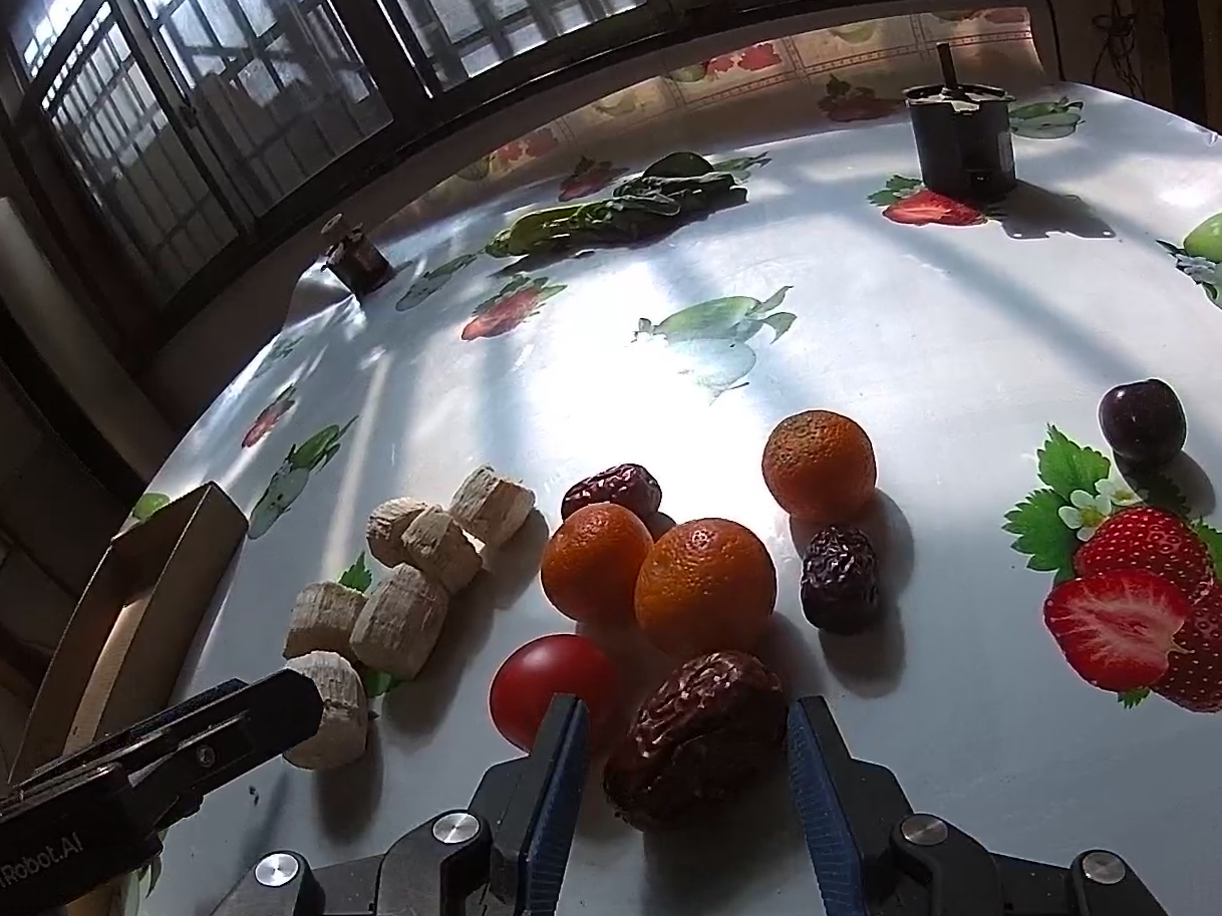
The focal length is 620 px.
### What gripper opening do I need for the wrinkled dark red date @ [711, 728]? In m, please. Answer in a sentence.
That'd be about 0.03 metres.

### So how far away from us is the dark cherry @ [1141, 416] in this picture? In m, please. Answer in a sentence.
It's about 0.13 metres away.

### Which of the tomato or the wrinkled dark red date @ [711, 728] is the shorter distance from the camera? Answer in a sentence.
The wrinkled dark red date is the nearer one.

